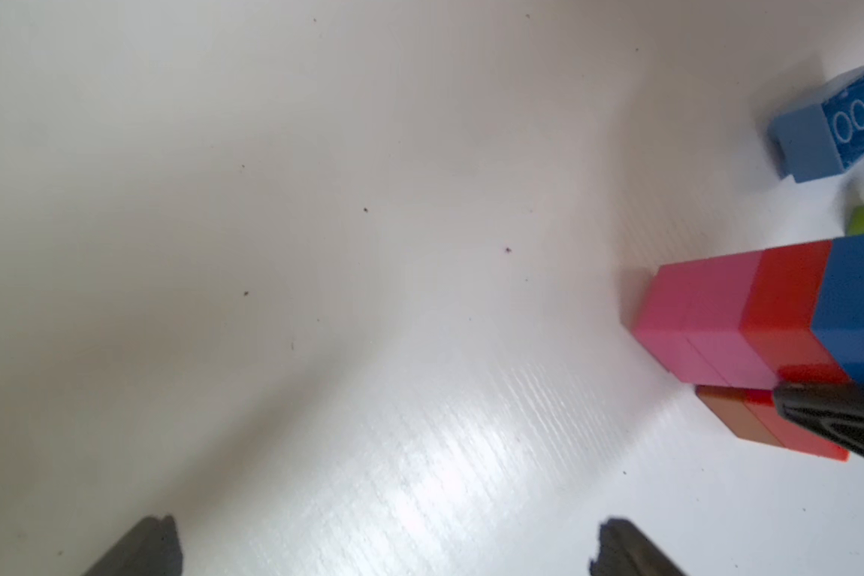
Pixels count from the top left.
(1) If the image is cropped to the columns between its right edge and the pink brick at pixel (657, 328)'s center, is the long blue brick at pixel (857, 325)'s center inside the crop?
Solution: Yes
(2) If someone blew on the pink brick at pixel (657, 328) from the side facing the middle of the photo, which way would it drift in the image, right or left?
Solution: Right
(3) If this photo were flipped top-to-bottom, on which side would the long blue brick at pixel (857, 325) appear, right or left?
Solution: Right
